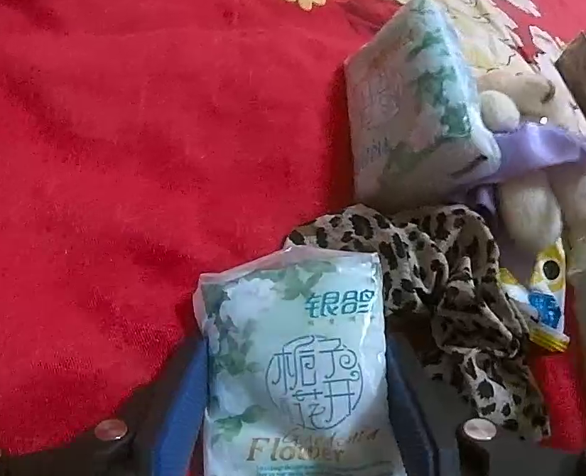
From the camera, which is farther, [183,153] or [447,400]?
[183,153]

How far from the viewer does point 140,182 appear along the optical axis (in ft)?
0.433

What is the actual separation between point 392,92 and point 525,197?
6.2cm

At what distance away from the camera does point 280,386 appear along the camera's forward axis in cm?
10.3

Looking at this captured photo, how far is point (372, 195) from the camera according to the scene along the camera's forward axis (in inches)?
5.80

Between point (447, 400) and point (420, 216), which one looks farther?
point (420, 216)

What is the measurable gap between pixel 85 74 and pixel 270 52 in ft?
0.258

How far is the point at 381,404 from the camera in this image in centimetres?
10.0

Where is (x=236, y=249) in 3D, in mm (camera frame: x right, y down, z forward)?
(-17, 3, 133)

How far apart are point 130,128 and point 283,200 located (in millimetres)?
59

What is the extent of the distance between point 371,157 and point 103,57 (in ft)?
0.360

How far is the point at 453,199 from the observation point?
0.138m

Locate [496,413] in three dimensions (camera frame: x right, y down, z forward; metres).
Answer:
(0.058, 0.051, 0.108)

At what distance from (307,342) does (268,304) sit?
14mm

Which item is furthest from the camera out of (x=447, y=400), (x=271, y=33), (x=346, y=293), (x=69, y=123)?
(x=271, y=33)

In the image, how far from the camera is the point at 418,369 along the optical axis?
10.0 cm

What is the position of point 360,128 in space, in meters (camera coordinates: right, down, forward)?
(0.026, -0.041, 0.160)

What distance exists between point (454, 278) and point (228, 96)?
10.4 cm

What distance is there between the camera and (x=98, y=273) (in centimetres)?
11.5

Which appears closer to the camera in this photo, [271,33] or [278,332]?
[278,332]

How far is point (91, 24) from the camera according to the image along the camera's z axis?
156 mm

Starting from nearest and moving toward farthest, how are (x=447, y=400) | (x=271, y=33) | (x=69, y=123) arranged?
1. (x=447, y=400)
2. (x=69, y=123)
3. (x=271, y=33)

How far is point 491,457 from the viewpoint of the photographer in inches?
2.63
